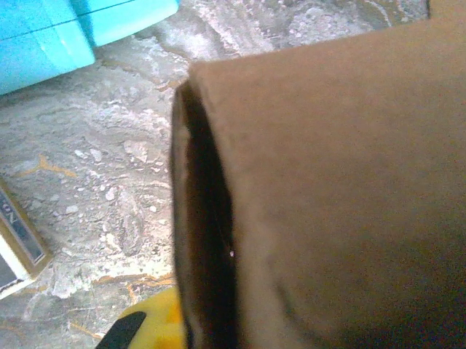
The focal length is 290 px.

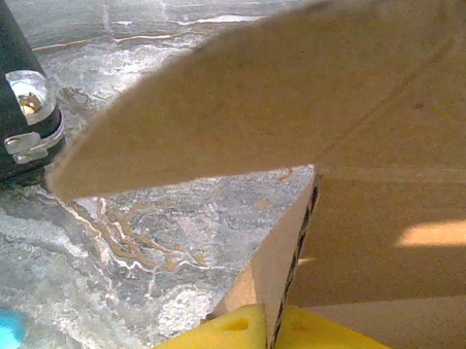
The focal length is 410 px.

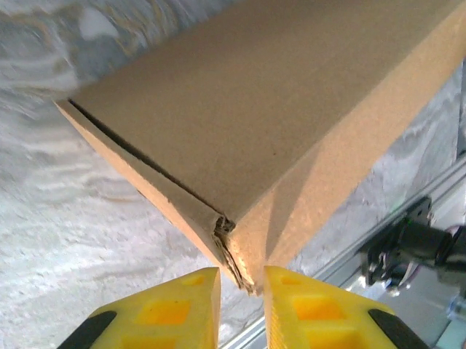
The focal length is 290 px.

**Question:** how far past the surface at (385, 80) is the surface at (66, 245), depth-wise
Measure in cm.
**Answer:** 7.5 centimeters

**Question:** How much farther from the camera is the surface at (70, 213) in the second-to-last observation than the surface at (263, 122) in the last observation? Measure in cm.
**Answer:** 10.5 centimeters

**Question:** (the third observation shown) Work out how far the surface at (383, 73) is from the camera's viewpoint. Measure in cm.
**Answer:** 11.2 centimeters

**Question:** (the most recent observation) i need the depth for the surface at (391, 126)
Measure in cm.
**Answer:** 13.6 centimeters

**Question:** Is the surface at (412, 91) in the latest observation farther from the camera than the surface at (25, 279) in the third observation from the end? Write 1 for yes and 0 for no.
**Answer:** 1

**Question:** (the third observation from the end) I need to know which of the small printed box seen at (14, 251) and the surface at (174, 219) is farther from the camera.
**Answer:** the surface at (174, 219)

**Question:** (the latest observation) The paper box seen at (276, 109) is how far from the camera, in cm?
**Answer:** 10.6 centimeters

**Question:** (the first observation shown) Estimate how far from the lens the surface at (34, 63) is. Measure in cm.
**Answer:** 8.7 centimeters

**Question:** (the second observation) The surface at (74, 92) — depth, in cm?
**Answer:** 24.1 centimeters

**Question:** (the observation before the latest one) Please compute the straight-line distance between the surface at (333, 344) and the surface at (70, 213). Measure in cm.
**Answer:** 17.1 centimeters

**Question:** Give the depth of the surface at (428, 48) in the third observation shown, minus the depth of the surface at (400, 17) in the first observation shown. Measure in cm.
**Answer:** -2.2 centimeters

